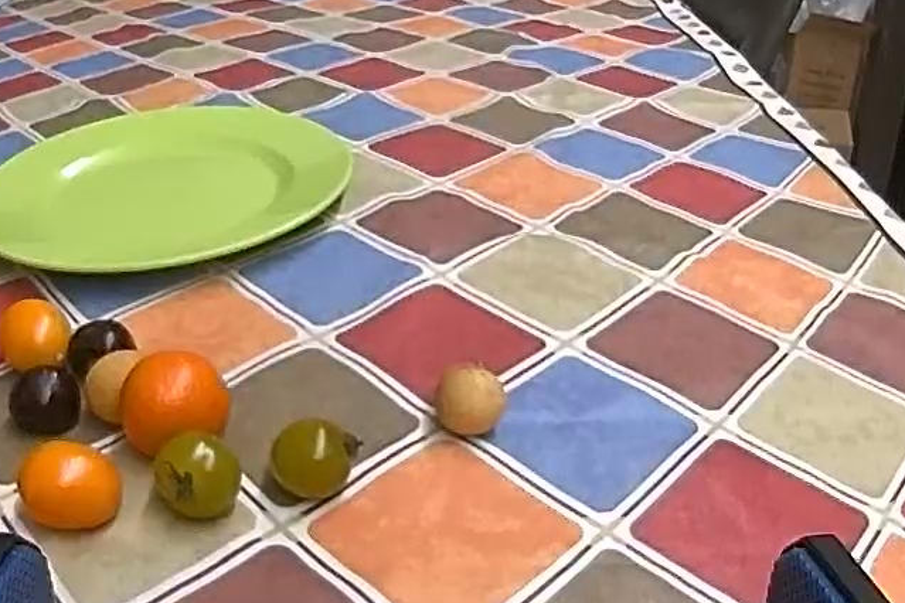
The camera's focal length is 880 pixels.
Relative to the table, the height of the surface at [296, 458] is 18 millimeters.
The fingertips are 114 millimeters off the table.
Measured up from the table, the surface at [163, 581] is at 0 millimeters.
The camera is 211 millimeters above the table.
